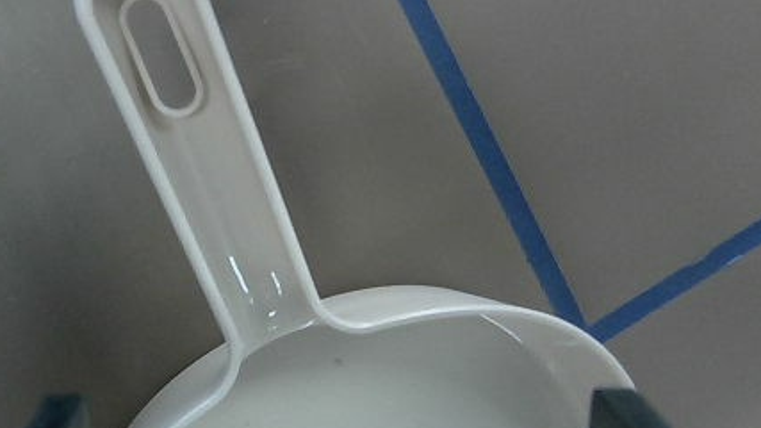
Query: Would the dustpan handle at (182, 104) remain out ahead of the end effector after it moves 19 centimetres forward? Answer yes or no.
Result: No.
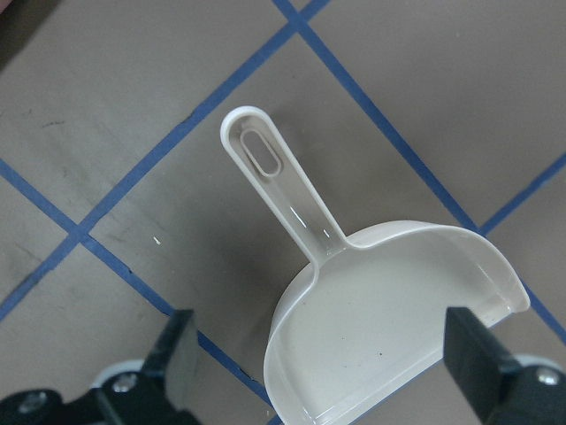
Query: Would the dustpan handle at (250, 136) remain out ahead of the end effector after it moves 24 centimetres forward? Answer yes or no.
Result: No.
